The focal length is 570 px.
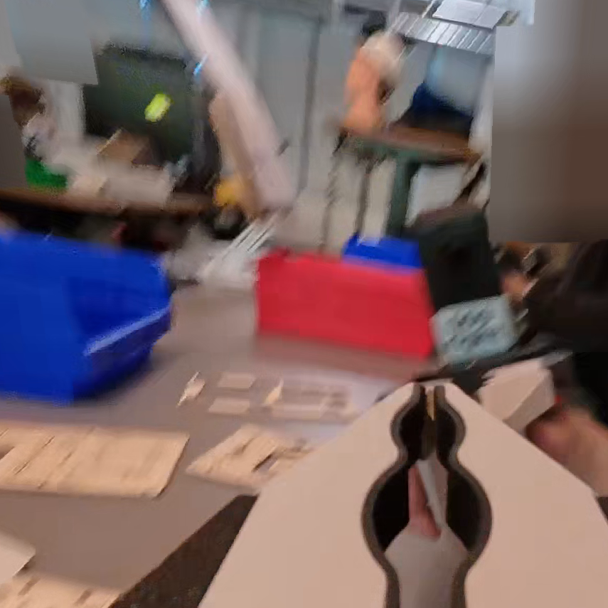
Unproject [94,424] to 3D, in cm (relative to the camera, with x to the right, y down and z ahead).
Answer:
(-16.4, 10.5, 50.5)

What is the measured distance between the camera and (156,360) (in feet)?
2.277

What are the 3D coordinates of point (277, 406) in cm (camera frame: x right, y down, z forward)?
(-2.2, 10.6, 58.1)

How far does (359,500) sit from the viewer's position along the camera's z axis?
0.091 meters

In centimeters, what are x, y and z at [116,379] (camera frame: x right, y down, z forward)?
(-17.8, 8.4, 62.2)

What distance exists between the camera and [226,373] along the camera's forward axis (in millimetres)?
676

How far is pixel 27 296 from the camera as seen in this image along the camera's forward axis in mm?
517

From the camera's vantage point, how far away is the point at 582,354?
1.056 m

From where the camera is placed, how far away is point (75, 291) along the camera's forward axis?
0.729m

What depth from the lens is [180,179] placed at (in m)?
5.025

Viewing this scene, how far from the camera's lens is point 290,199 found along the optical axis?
1.448m

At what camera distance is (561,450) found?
0.240m
